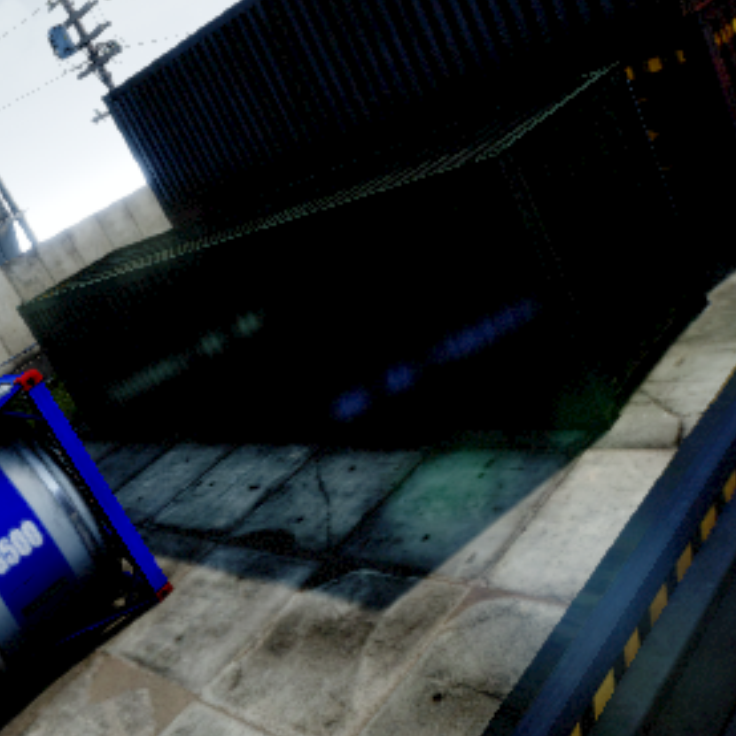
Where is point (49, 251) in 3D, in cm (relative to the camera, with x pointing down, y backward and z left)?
(-368, -2604, 1019)

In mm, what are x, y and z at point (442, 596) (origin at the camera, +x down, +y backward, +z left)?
(2002, -7545, -608)

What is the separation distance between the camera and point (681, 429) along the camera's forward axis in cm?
830

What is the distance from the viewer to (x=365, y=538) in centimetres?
897

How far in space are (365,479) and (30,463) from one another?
382 centimetres

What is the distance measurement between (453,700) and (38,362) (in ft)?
72.9

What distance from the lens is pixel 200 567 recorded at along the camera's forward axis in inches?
393

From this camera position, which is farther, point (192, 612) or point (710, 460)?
point (192, 612)

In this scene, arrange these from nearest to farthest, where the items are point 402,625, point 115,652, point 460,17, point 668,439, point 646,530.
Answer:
point 646,530
point 402,625
point 668,439
point 115,652
point 460,17

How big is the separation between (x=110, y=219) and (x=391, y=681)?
23715 millimetres

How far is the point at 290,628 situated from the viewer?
8.07 meters

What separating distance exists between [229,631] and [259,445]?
14.6ft

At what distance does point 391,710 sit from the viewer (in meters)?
6.55

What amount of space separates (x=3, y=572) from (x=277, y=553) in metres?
2.90

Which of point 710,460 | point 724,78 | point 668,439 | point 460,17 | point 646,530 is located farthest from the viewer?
point 460,17

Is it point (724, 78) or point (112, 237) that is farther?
point (112, 237)

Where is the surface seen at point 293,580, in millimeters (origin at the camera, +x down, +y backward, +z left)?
(2215, -8821, 816)

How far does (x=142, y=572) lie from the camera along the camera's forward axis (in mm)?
9524

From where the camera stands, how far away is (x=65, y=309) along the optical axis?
15.4 m

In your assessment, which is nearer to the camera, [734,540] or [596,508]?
[734,540]

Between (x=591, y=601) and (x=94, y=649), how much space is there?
27.7 feet

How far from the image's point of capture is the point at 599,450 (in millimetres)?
8574

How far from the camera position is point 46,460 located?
890 cm
